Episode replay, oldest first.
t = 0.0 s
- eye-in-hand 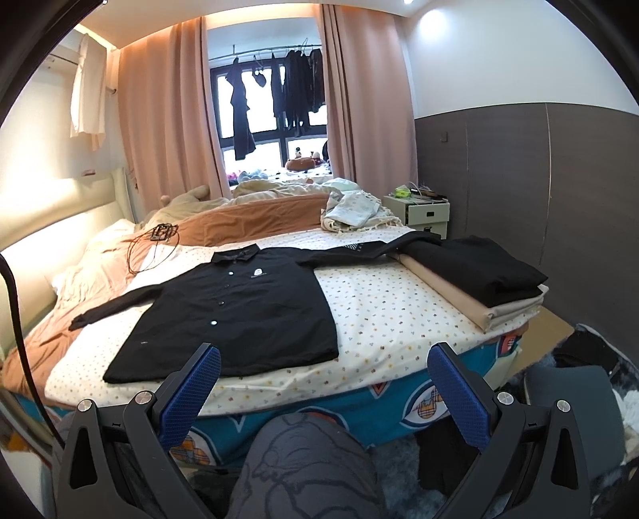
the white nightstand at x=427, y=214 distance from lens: 173 cm
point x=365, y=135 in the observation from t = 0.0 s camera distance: 180 cm
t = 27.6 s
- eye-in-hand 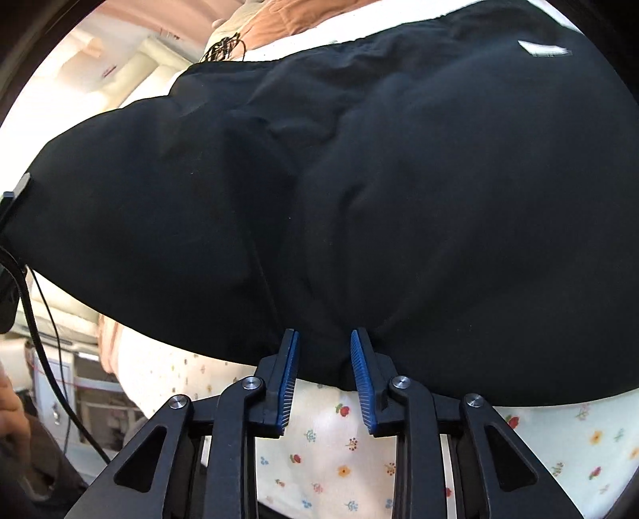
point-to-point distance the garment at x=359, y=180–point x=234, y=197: 7 cm
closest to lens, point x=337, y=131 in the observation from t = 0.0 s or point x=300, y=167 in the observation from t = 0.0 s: Point x=337, y=131 in the observation from t = 0.0 s
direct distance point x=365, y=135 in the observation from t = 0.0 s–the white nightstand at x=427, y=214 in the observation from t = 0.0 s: 83 cm
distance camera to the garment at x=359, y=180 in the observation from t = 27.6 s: 13 cm
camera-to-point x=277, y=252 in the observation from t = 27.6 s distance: 14 cm
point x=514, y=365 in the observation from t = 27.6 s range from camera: 8 cm
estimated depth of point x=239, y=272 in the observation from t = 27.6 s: 13 cm
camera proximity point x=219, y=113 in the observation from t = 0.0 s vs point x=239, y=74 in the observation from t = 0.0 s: Point x=239, y=74 in the observation from t = 0.0 s
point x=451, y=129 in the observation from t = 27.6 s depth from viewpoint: 11 cm
